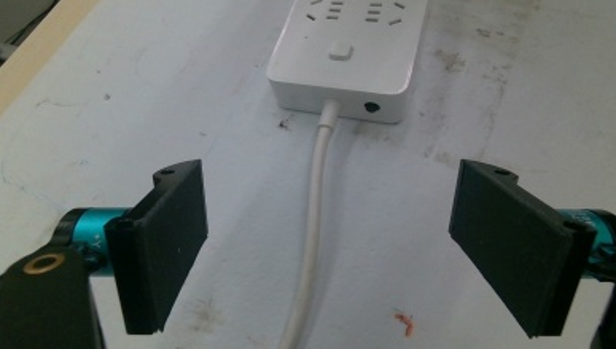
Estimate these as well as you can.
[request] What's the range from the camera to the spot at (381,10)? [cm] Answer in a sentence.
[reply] The spot at (381,10) has a depth from the camera of 21.6 cm.
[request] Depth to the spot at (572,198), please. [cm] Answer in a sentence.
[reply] The estimated depth of the spot at (572,198) from the camera is 17.9 cm.
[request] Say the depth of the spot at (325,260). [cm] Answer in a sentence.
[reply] Looking through the camera, the spot at (325,260) is about 18.8 cm away.
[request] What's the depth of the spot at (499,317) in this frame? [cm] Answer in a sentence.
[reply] The spot at (499,317) sits 16.2 cm from the camera.
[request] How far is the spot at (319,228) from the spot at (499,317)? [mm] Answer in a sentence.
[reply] Measured in 3D, the distance from the spot at (319,228) to the spot at (499,317) is 96 mm.
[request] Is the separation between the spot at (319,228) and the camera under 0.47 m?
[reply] Yes.
